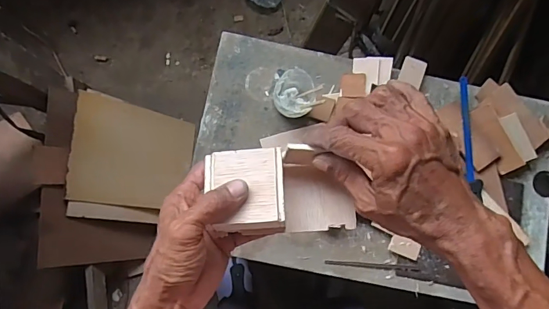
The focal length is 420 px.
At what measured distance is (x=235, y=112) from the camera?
0.669m

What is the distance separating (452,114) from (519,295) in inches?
17.41

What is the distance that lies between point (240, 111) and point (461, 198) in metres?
0.430

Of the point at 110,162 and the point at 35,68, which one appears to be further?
the point at 110,162

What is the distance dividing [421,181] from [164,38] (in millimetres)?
1121

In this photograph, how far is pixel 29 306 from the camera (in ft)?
3.324

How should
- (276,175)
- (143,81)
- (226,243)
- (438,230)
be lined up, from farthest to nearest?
(143,81), (226,243), (276,175), (438,230)

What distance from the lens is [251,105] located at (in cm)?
67.2

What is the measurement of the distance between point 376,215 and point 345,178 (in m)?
0.038

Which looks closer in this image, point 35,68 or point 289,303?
point 35,68

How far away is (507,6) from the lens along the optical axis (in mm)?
926

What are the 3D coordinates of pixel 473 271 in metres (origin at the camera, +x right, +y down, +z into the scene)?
(0.136, 0.080, 0.286)

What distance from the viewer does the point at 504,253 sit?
0.287m

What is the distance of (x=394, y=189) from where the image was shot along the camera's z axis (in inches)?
11.42

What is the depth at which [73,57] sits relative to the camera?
123.5 centimetres

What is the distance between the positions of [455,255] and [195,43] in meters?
1.097

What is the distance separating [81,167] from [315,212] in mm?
772

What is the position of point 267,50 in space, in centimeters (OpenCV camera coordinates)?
(-1.1, -16.9, 68.5)

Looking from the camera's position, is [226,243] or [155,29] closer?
[226,243]

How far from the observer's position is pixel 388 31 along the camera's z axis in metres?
1.177

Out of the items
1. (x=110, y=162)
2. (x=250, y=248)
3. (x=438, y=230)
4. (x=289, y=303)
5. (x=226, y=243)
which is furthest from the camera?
(x=289, y=303)

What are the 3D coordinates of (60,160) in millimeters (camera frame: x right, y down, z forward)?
(-478, 13, 944)

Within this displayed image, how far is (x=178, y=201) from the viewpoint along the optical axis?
13.78 inches
